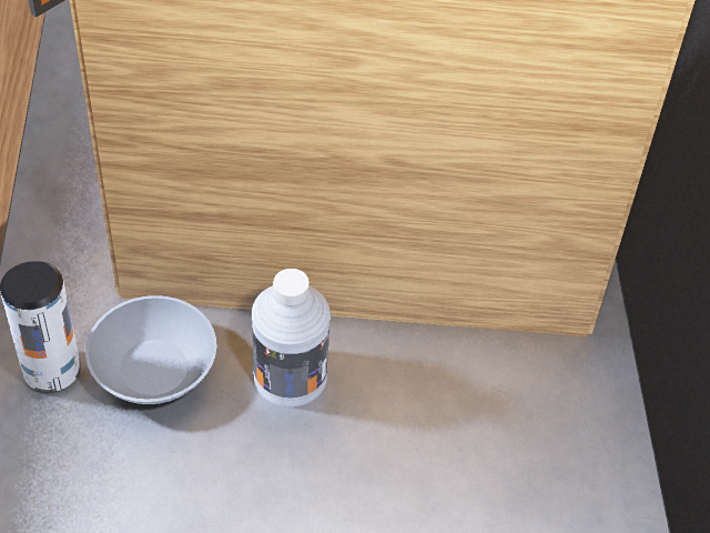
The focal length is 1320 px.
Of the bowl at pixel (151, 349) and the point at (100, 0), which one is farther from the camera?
bowl at pixel (151, 349)

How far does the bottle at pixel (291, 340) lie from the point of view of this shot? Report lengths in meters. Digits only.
1.136

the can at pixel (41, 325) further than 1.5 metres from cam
nope

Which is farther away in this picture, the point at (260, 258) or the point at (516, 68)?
point at (260, 258)

